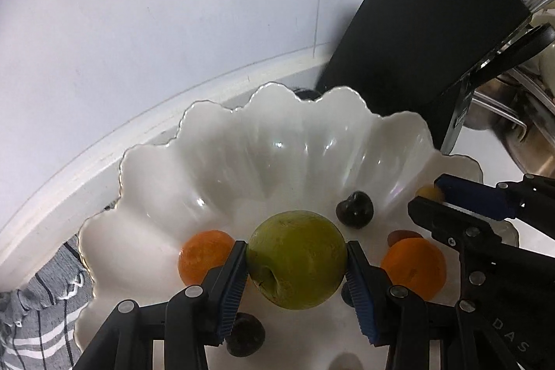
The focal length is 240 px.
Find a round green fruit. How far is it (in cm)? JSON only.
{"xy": [297, 251], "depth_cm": 9.4}
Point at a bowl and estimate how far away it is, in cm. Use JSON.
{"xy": [232, 168], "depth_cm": 18.5}
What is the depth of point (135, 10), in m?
0.111
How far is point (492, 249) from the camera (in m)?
0.072
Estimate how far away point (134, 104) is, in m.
0.167
